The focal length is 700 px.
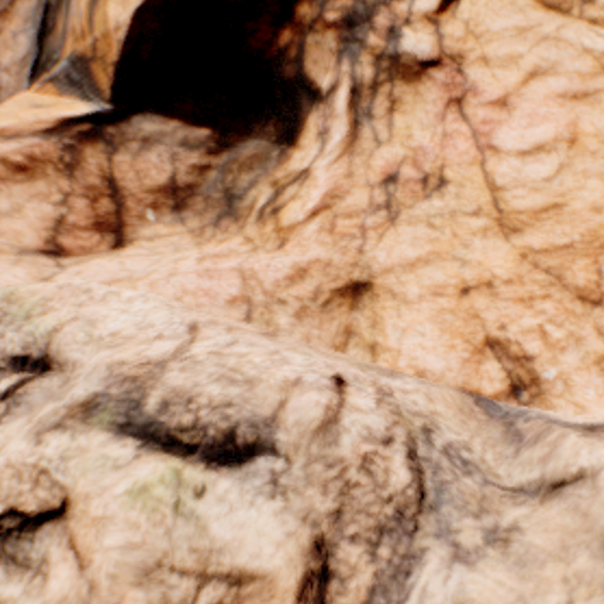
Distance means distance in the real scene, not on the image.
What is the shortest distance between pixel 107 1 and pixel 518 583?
12.3m

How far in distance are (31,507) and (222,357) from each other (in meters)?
1.46

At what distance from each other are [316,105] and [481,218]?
4.04m

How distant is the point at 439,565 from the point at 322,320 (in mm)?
6186

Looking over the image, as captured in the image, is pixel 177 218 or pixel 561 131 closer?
pixel 561 131

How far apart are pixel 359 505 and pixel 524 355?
546 centimetres

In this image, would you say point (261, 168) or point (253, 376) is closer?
point (253, 376)

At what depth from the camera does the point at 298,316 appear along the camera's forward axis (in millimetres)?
9286

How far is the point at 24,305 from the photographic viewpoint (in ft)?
19.9

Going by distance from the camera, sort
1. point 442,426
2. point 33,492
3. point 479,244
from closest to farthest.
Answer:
point 442,426
point 33,492
point 479,244

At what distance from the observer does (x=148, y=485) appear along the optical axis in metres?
3.87

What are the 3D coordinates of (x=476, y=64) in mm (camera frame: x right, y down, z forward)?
(2868, -3762, 11387)

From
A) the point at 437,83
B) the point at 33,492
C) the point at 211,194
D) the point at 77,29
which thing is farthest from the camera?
the point at 77,29

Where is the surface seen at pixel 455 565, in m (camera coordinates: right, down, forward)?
(0.76, 1.32, 3.25)

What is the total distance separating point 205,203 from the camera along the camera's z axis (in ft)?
39.6

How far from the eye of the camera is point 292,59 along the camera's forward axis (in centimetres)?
1253

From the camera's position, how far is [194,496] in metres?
3.79

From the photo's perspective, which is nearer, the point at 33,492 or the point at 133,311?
the point at 33,492

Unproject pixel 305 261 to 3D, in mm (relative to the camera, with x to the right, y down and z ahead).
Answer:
(114, -501, 9831)

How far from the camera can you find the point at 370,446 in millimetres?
3638

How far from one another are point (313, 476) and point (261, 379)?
26.9 inches

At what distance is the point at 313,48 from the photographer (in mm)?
12320

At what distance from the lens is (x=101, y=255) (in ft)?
35.1
